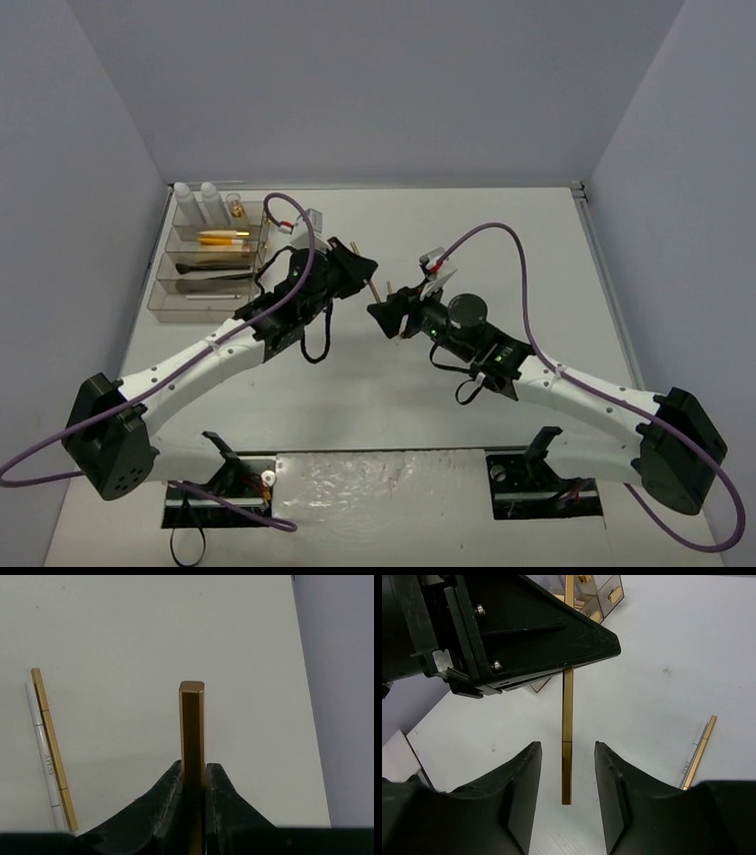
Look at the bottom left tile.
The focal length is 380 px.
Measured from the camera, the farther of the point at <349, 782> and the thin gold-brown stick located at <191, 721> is the point at <349, 782>.
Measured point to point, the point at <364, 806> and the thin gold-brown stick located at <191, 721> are 673 mm apart.
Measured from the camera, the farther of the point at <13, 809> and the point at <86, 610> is the point at <86, 610>.
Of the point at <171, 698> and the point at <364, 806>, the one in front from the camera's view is the point at <171, 698>.
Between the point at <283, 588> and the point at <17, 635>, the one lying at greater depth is the point at <283, 588>.
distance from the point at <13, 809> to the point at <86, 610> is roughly 211 mm
